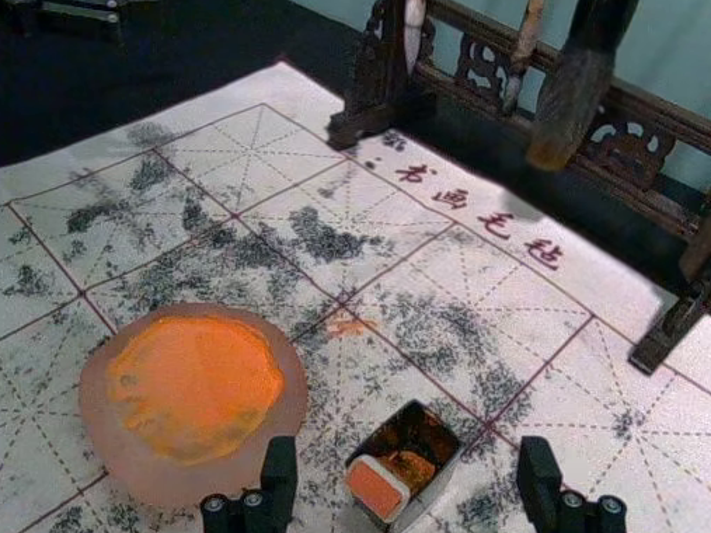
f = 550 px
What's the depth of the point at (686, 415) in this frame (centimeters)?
25.7 centimeters
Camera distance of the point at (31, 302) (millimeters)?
298 millimeters
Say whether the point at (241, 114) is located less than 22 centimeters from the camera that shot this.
no
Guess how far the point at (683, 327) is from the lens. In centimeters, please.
26.3 centimeters
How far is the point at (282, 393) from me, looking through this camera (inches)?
9.7 inches
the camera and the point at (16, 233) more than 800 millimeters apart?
no
